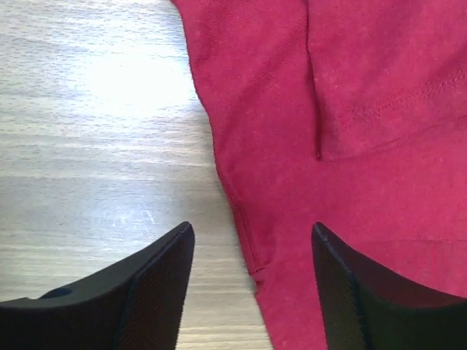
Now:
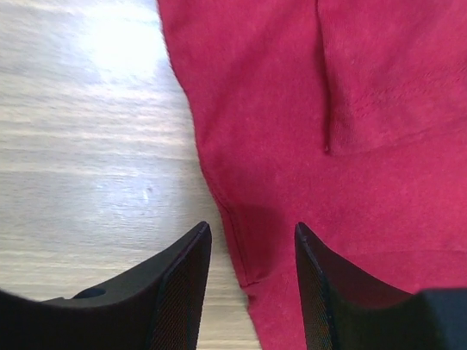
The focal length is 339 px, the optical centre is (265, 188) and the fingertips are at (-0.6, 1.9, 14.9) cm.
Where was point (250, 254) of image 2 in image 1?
[257, 246]
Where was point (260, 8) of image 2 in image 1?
[264, 47]
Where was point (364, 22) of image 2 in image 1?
[344, 57]
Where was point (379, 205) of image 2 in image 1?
[363, 202]
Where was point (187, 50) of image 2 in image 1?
[208, 78]
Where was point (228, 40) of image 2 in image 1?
[240, 70]
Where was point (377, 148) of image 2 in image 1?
[359, 154]
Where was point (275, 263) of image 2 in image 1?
[278, 253]
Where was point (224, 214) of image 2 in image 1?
[236, 211]
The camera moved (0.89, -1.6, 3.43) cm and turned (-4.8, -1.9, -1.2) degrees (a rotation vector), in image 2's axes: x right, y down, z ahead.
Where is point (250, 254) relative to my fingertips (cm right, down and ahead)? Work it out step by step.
Same point in image 1: (257, 246)
Lens distortion: small
Corrected for the turn = (257, 246) rotated by (4.8, 1.9, 1.2) degrees = (267, 217)
Parallax in y = 217 − 254 = -37 px
Pixels from centre = 217 − 188 = 29 px
Depth = (focal length × move down − pixels from centre × move ahead) ÷ parallax = (339 × (-1.6) − 29 × 3.43) ÷ (-37) = (-542.4 − 99.47) ÷ (-37) = -641.87 ÷ (-37) = 17.3 cm
Right of the camera = (x − centre x) × depth ÷ focal length = (250 − 265) × 17.3 ÷ 339 = -0.8 cm
Down from the camera = (y − centre y) × depth ÷ focal length = (254 − 188) × 17.3 ÷ 339 = 3.4 cm
Offset = (right, down, depth) − fingertips = (-0.8, 3.4, 17.3) − (-0.6, 1.9, 14.9) = (-0.2, 1.5, 2.4) cm
Would closing now pinch that exact spot? no
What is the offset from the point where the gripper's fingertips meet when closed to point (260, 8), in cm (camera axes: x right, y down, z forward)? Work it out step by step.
Same point in image 1: (264, 47)
Lens distortion: small
Corrected for the turn = (264, 47) rotated by (4.8, 1.9, 1.2) degrees = (279, 12)
Parallax in x = 279 − 260 = 19 px
Pixels from centre = 279 − 265 = 14 px
Depth = (focal length × move right − pixels from centre × move ahead) ÷ parallax = (339 × 0.89 − 14 × 3.43) ÷ 19 = (301.71 − 48.02) ÷ 19 = 253.69 ÷ 19 = 13.4 cm
Right of the camera = (x − centre x) × depth ÷ focal length = (260 − 265) × 13.4 ÷ 339 = -0.2 cm
Down from the camera = (y − centre y) × depth ÷ focal length = (8 − 188) × 13.4 ÷ 339 = -7.1 cm
Offset = (right, down, depth) − fingertips = (-0.2, -7.1, 13.4) − (-0.6, 1.9, 14.9) = (0.4, -9.0, -1.5) cm
Would closing now pinch that exact spot? no
